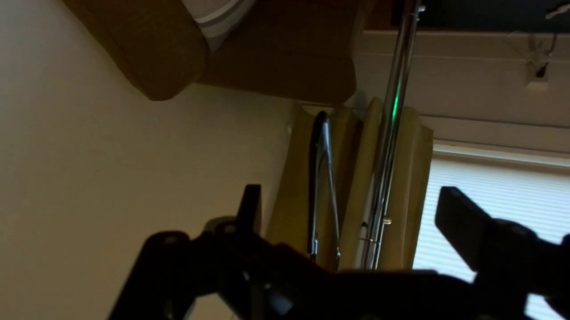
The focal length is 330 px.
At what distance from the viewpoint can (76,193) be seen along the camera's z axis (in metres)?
1.218

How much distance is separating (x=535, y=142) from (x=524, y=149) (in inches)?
2.80

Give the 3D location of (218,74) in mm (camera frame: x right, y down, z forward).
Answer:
(-284, -360, 1346)

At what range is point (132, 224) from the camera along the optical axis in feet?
4.844

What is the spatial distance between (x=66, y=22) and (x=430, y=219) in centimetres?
144.0

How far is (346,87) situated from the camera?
1262 mm

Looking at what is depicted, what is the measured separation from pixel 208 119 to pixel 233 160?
0.931 feet

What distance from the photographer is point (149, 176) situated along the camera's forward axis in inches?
59.79

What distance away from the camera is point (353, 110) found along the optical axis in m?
1.340

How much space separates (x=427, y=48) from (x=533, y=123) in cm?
60.5

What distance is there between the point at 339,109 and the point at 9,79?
1109mm

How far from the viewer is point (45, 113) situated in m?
1.067

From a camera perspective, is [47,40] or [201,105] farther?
[201,105]

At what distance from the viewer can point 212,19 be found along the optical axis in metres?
1.195

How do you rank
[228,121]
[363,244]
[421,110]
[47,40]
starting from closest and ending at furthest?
[363,244] → [47,40] → [421,110] → [228,121]

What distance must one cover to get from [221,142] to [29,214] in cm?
77.7

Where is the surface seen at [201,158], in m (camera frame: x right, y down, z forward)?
(-0.409, -0.013, 1.554)

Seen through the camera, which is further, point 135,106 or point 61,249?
point 135,106

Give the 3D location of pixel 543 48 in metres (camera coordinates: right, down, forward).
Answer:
(1.115, -0.493, 1.425)

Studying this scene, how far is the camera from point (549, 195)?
46.45 inches

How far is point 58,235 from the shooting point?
46.52 inches

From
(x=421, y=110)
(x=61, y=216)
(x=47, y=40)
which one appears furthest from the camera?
(x=421, y=110)

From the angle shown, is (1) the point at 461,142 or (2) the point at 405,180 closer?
(2) the point at 405,180
